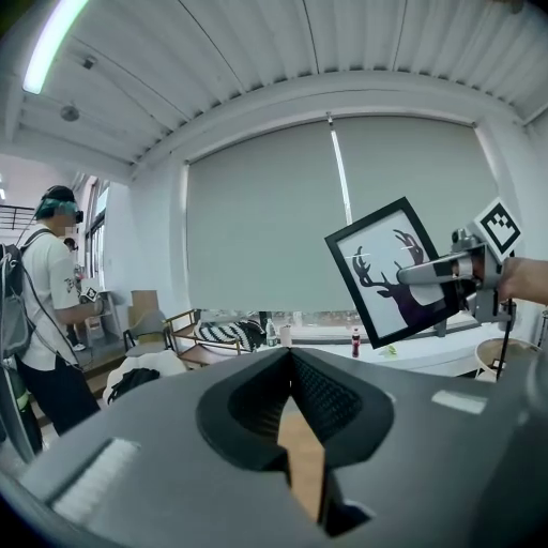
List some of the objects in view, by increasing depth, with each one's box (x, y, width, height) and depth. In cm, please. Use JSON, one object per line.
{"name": "black and white striped cloth", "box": [194, 320, 71, 32], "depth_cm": 114.9}
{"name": "wooden frame chair", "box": [165, 309, 77, 58], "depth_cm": 124.5}
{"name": "window roller blind", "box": [187, 122, 167, 189], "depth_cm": 141.6}

